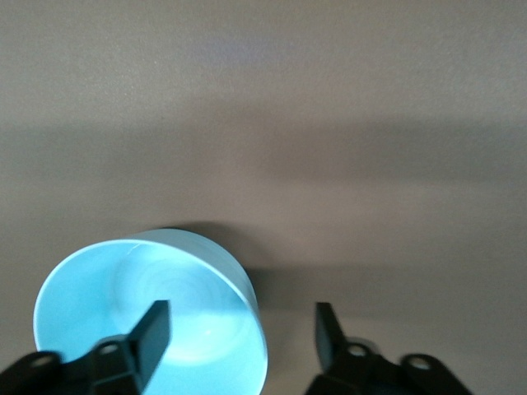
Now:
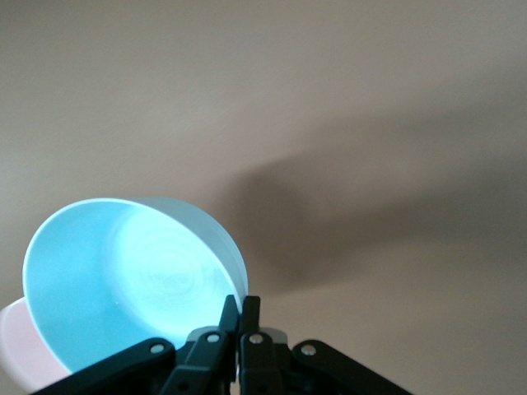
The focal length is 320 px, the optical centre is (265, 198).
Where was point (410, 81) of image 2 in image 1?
[24, 140]
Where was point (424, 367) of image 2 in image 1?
out of view
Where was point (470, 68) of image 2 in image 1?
[93, 146]
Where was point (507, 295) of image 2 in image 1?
out of view
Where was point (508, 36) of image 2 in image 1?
[134, 121]
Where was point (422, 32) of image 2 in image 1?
[38, 82]
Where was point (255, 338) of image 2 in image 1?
on the gripper
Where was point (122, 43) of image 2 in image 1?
out of view
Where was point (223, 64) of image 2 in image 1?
out of view
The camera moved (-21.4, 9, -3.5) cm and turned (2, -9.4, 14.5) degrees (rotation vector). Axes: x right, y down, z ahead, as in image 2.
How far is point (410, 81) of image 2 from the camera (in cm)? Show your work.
Same point in image 1: (24, 140)
Lens distortion: small
Without the rotation = (24, 140) rotated by (-2, 9.4, -14.5) degrees = (93, 206)
Disparity in x = 93 − 410 = -317 px
Pixels from centre = 93 − 265 = -172 px
Depth = (focal length × move right − pixels from centre × move ahead) / disparity = (320 × (-21.4) − (-172) × (-3.5)) / (-317) = (-6848 − 602) / (-317) = -7450 / (-317) = 23.5 cm
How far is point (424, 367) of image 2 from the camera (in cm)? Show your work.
Same point in image 1: out of view, so can't triangulate
Depth by eye ≈ 29.2 cm
